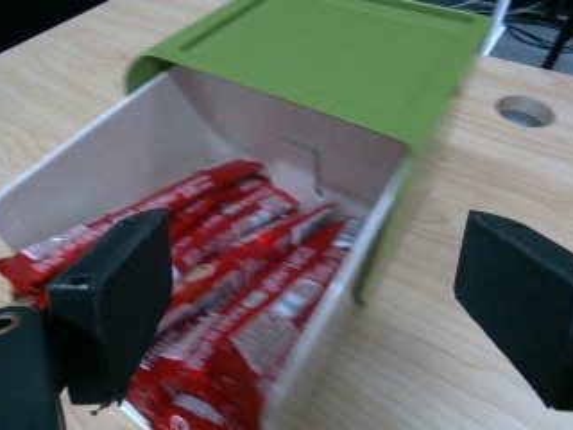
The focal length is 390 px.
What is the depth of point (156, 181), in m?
0.22
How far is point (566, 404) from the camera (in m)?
0.07
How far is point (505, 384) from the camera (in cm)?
20.7
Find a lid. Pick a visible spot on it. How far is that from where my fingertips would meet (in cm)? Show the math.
Where the fingertips would meet: at (305, 237), depth ≈ 11.2 cm
Lid: at (360, 58), depth ≈ 18.7 cm
Ahead = object depth - fingertip depth = 18.7 - 11.2 = 7.5 cm
Right of the fingertips ≈ 3.2 cm
Down from the fingertips ≈ -8.2 cm
Distance = √(ahead² + right² + down²) = √(7.5² + 3.2² + (-8.2)²) = 11.6 cm
